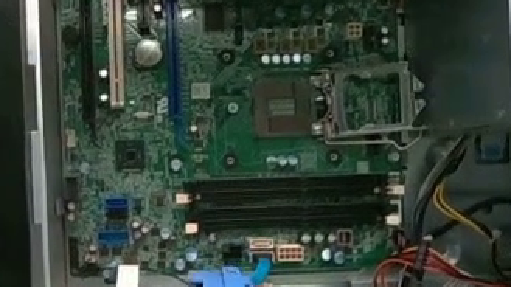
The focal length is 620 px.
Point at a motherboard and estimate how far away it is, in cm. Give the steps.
Location: (239, 110)
Opposite edges: (63, 109), (417, 101)
Apparent size = sqrt((417 - 63)^2 + (109 - 101)^2) = 354 px
True size ≈ 24.7 cm
Depth = focal length * true size / apparent size = 620 * 24.7 / 354 = 43.3 cm
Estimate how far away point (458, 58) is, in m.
0.36
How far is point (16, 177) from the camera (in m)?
0.29
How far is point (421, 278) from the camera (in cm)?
40.6
